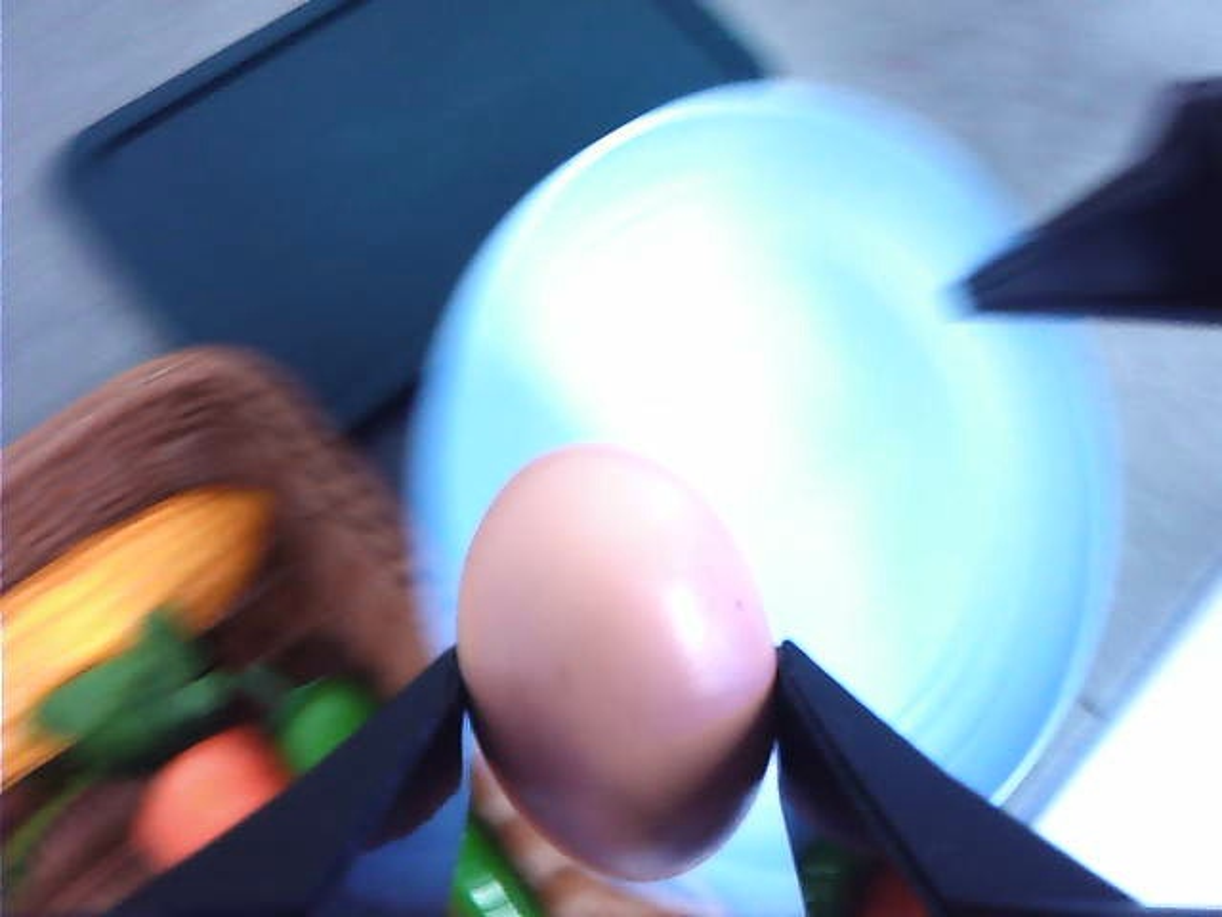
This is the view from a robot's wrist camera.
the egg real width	3.8 cm.
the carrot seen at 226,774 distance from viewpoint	24.6 cm.
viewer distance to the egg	9.9 cm.
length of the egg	5.5 cm.
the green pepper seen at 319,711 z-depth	25.9 cm.
